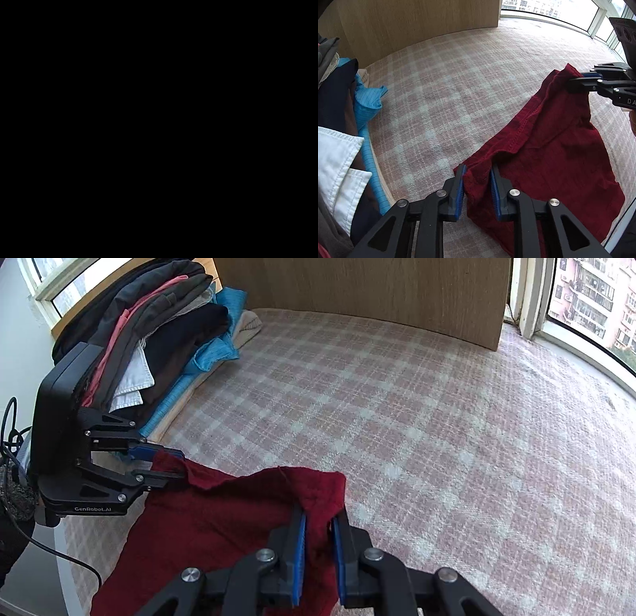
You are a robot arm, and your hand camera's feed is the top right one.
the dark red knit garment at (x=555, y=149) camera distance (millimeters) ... 134
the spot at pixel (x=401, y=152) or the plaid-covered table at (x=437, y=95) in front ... spot at pixel (x=401, y=152)
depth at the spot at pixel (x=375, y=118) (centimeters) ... 14.4
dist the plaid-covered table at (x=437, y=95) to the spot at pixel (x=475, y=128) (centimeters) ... 6.6
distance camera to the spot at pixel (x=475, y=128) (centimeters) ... 14.1
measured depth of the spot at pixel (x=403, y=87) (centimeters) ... 16.6
